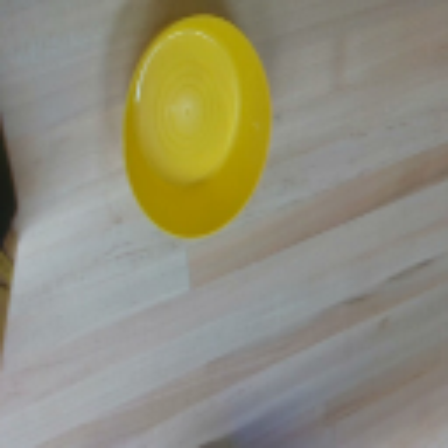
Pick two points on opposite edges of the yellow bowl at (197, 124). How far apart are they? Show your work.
True size ≈ 11.4 cm
Edge pixels: (124, 126), (267, 126)
Size in the image = 267 − 124 = 143 px
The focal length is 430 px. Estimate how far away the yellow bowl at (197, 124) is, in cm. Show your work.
Distance from the camera = focal length × true size ÷ size in the image = 430 × 11.4 ÷ 143 = 34.3 cm
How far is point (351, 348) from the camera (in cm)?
51.9
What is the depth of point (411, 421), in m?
0.609
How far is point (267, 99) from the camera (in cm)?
34.5
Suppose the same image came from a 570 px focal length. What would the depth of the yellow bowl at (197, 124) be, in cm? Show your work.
Distance from the camera = focal length × true size ÷ size in the image = 570 × 11.4 ÷ 143 = 45.4 cm
